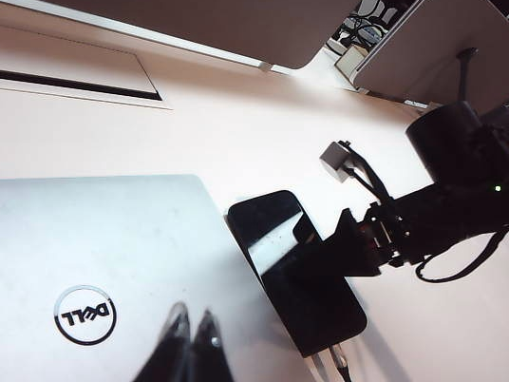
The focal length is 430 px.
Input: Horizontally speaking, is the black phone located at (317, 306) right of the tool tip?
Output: Yes.
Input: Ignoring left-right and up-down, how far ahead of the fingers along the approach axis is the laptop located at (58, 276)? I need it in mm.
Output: 144 millimeters.
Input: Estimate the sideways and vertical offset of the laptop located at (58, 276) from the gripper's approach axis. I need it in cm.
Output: Left by 10.8 centimeters, down by 12.8 centimeters.
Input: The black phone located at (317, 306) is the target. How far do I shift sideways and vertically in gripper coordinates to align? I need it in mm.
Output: Right by 86 millimeters, down by 250 millimeters.
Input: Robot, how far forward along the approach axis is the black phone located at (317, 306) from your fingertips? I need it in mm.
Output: 230 millimeters.
